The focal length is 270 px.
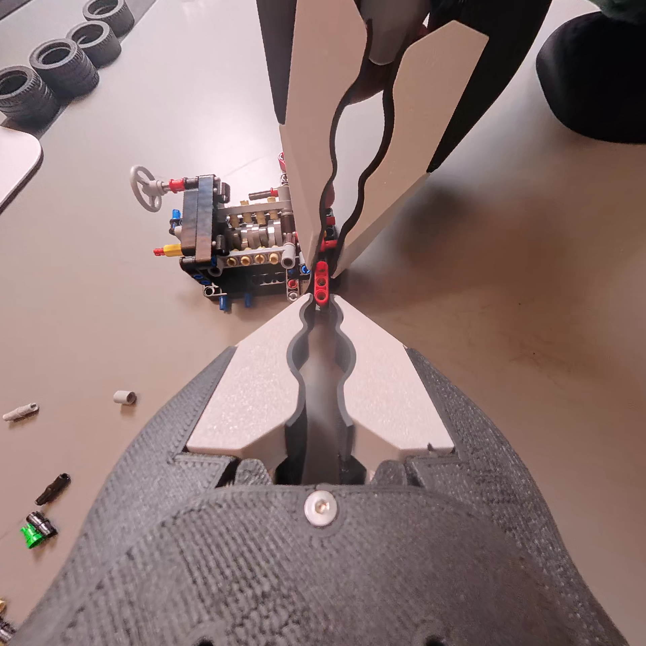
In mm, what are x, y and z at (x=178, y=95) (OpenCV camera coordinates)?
(-130, -205, 244)

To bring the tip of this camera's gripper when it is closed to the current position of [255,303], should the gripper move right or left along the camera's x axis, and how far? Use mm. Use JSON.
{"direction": "left", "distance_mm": 44}

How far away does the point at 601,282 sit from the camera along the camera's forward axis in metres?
0.170

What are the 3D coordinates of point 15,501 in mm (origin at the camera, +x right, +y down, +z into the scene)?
(-166, 97, 147)

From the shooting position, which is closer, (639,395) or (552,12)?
(639,395)

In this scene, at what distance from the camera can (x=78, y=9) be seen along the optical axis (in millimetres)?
294

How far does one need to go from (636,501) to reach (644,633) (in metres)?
0.052

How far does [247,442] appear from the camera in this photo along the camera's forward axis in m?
0.065

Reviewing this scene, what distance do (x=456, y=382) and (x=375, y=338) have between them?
0.084 m

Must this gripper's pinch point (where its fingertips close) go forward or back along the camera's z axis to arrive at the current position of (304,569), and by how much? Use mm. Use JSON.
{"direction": "back", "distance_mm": 110}

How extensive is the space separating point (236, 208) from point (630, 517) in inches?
10.05

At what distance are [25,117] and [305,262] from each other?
0.978 feet

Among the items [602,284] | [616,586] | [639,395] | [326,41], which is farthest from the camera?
[602,284]

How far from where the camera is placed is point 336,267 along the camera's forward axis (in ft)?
0.459

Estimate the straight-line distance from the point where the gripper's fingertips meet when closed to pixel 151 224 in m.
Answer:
0.148

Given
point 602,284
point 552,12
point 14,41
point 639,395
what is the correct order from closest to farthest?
1. point 639,395
2. point 602,284
3. point 552,12
4. point 14,41

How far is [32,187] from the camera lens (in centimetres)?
21.7

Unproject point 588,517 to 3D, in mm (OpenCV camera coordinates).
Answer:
(130, 95, 133)

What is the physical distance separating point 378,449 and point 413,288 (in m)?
0.130

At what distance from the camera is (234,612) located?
0.039 meters

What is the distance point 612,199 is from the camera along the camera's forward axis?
0.616ft

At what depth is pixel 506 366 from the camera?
15.7 cm

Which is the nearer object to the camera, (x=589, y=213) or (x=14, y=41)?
(x=589, y=213)

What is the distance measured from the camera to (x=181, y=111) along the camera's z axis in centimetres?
23.7

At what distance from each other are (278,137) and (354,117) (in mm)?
65

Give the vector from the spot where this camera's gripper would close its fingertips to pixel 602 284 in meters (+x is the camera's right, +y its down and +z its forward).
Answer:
(0.175, -0.009, 0.017)

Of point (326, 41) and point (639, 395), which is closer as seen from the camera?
point (326, 41)
